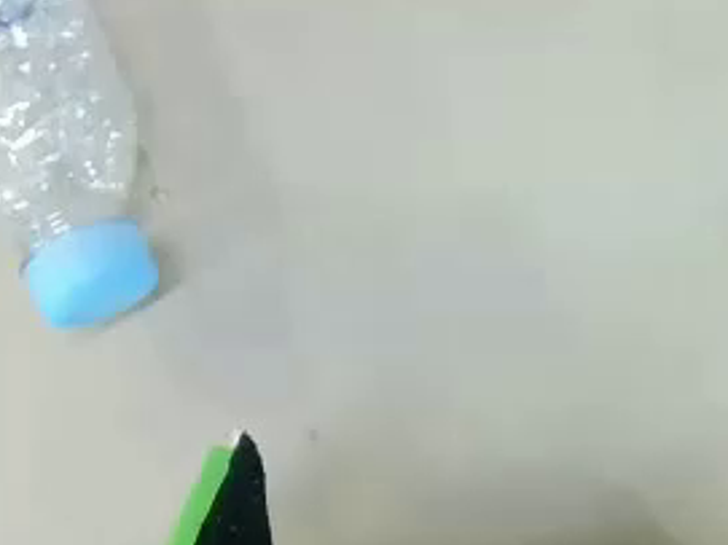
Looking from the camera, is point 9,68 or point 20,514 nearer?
point 9,68

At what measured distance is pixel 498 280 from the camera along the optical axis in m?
0.239

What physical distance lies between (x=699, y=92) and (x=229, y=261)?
5.10 inches

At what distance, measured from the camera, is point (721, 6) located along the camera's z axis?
22.9 cm

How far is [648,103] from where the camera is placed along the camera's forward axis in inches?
9.14

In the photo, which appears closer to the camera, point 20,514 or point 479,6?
point 479,6

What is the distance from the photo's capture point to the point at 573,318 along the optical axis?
0.234 meters

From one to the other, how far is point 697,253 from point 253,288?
11.4 centimetres

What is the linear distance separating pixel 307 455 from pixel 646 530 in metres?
0.088

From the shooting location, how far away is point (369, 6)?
25.3 centimetres

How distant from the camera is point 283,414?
9.91 inches

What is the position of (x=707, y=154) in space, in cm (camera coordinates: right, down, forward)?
(8.4, -2.9, 22.8)

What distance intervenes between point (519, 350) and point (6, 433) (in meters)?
0.152

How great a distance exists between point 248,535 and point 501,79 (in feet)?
0.472

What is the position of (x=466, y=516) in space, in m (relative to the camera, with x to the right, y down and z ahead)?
(0.025, 0.061, 0.238)

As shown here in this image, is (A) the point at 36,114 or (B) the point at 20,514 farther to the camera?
(B) the point at 20,514

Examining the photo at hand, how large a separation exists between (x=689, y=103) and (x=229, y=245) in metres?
0.125

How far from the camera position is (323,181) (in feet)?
0.830

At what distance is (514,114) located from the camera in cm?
24.1

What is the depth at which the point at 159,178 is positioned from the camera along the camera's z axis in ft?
0.870

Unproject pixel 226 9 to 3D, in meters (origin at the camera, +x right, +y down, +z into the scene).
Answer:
(-0.039, -0.073, 0.264)
